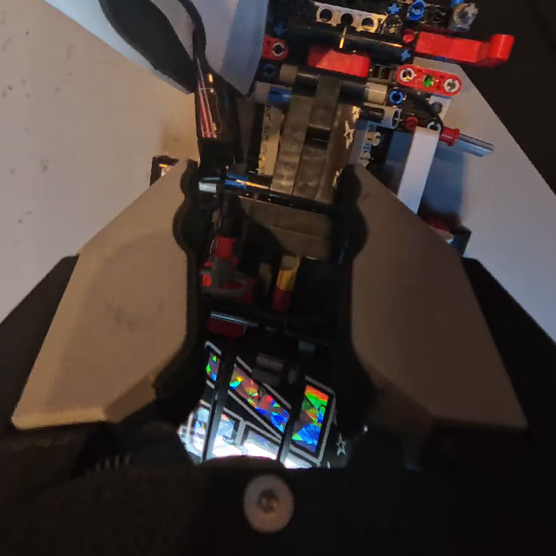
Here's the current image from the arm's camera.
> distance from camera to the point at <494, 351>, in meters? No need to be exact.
It's 0.08 m away.
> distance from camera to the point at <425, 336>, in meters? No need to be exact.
It's 0.08 m away.
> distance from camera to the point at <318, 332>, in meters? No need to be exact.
It's 0.14 m away.
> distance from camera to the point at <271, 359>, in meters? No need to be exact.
It's 0.14 m away.
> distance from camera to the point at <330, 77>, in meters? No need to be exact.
It's 0.13 m away.
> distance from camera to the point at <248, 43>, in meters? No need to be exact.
It's 0.10 m away.
